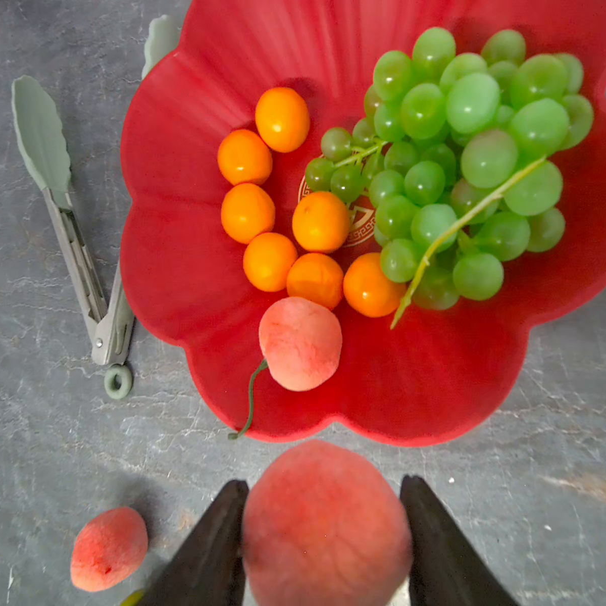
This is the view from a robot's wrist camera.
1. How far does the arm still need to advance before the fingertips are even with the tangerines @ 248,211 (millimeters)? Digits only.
137
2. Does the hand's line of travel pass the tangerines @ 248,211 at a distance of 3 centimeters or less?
No.
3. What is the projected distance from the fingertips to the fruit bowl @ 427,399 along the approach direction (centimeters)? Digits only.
5.3
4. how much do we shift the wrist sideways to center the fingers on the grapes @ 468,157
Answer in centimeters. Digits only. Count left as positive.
-5.4
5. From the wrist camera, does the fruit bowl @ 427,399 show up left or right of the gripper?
right
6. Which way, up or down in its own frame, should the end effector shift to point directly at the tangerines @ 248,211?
up
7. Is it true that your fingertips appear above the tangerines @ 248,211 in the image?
No.
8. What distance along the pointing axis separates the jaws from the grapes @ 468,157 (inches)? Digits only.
2.7
